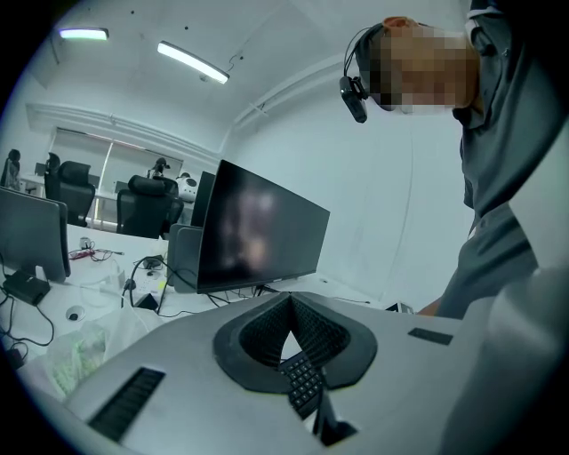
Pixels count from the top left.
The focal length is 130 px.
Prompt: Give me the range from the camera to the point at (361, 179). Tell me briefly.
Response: Looks like 0.975 m.

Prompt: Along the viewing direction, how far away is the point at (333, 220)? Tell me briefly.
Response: Maybe 1.095 m.

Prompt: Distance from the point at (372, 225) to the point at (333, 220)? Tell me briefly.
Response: Estimated: 0.318 m.

